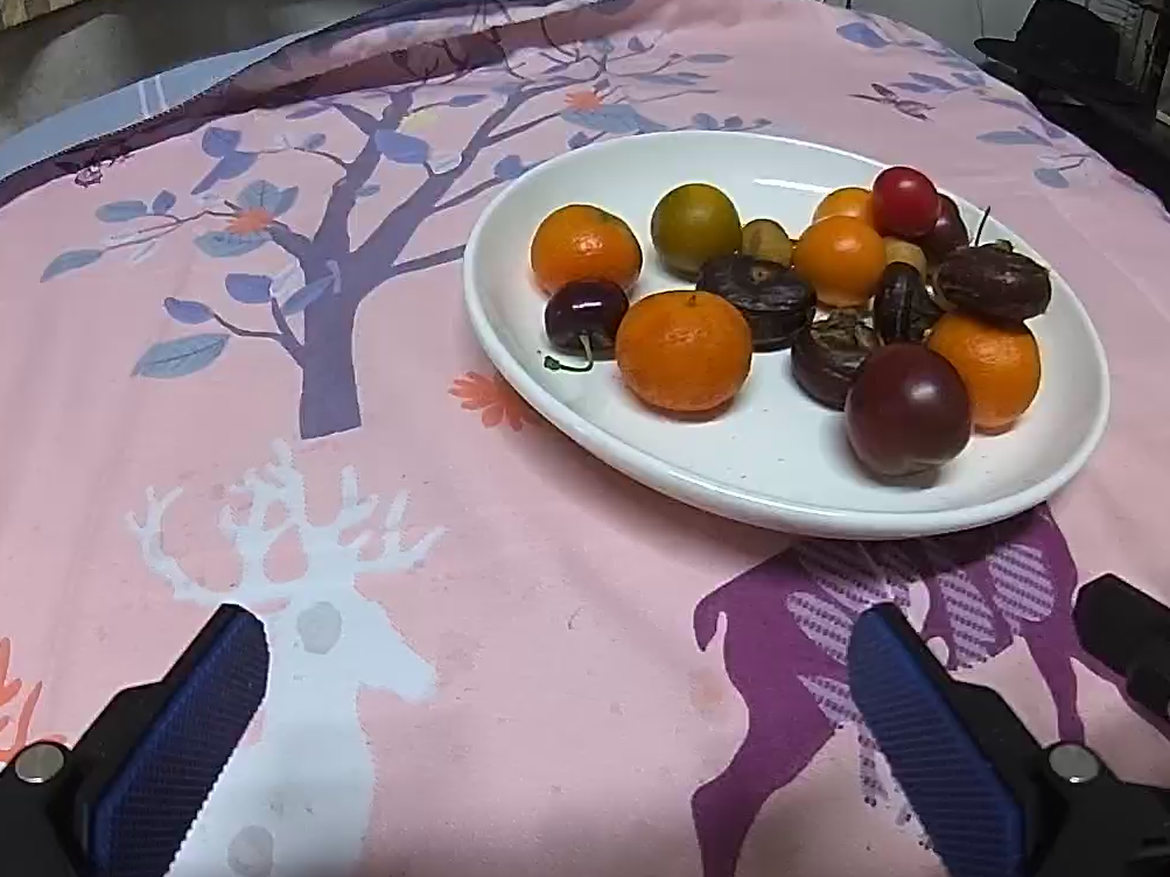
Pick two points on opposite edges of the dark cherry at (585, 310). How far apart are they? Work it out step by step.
Physical size ≈ 2.8 cm
Endpoints: (574, 360), (592, 281)
Size in pixels = √((592 - 574)² + (360 - 281)²) = 81 px
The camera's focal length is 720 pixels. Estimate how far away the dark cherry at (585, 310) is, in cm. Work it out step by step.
Distance = focal length · physical size / size in pixels = 720 · 2.8 / 81 = 24.9 cm
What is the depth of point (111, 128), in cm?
40.0
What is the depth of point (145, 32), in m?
0.846
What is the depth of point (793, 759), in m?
0.154
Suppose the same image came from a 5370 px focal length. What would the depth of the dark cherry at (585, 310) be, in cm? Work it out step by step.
Distance = focal length · physical size / size in pixels = 5370 · 2.8 / 81 = 185.6 cm
